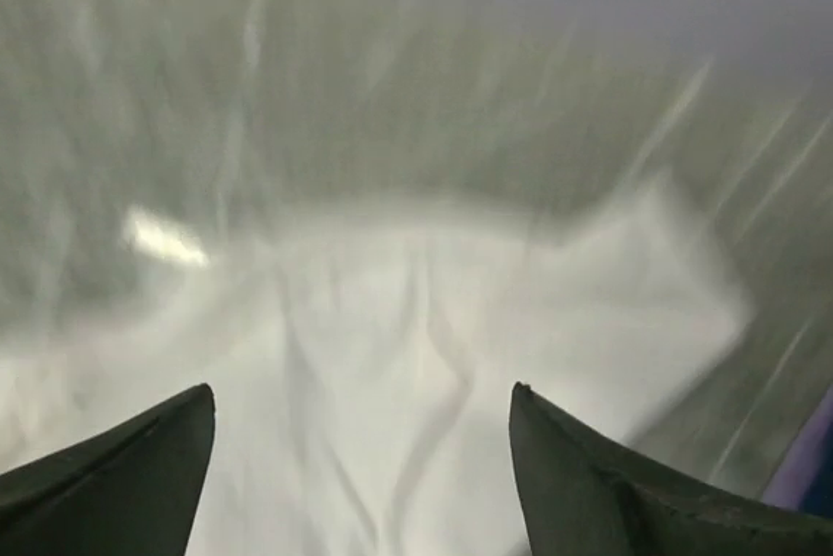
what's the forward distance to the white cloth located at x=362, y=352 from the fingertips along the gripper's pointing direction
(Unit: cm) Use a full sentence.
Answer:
Ignoring sideways offset, the white cloth located at x=362, y=352 is ahead of the fingertips along the tool axis by 11.9 centimetres.
